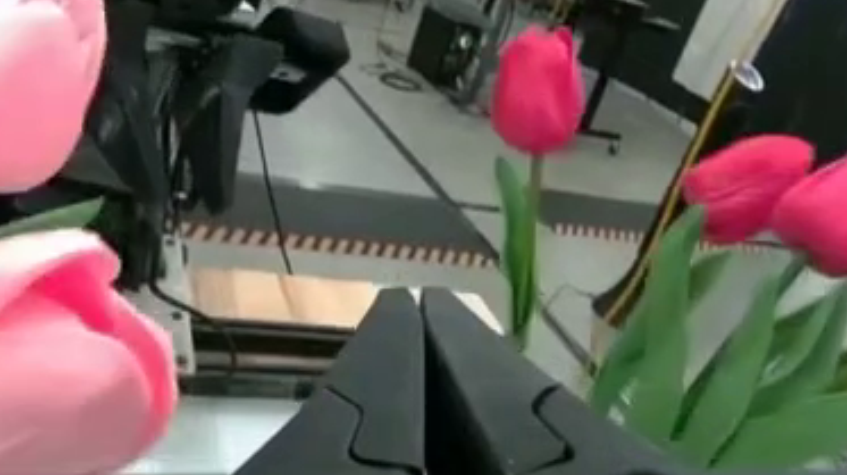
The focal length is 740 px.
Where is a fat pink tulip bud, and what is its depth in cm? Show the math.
Location: (736, 182)
Edge pixels: (707, 209), (812, 150)
Size in the image = sqrt((812 - 707)^2 + (209 - 150)^2) = 120 px
Physical size ≈ 4.0 cm
Depth = focal length * physical size / size in the image = 740 * 4.0 / 120 = 24.7 cm
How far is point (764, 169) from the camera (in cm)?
25.1
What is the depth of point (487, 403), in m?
0.070
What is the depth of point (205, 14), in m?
0.324
